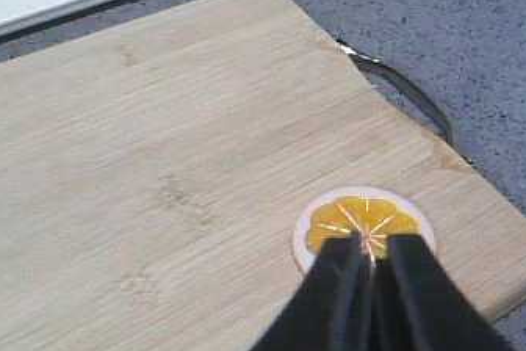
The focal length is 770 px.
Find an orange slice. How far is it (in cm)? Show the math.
Pixel: (373, 212)
Edge pixels: (295, 233), (422, 212)
Apparent span = sqrt((422 - 295)^2 + (233 - 212)^2) = 129 px
Real span: about 5.4 cm
Distance from the camera = focal length * real span / apparent span = 770 * 5.4 / 129 = 32.2 cm
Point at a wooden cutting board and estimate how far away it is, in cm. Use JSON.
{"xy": [86, 201], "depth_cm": 32.4}
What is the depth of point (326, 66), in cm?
39.2
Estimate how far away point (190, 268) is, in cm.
30.1
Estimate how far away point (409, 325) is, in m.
0.09
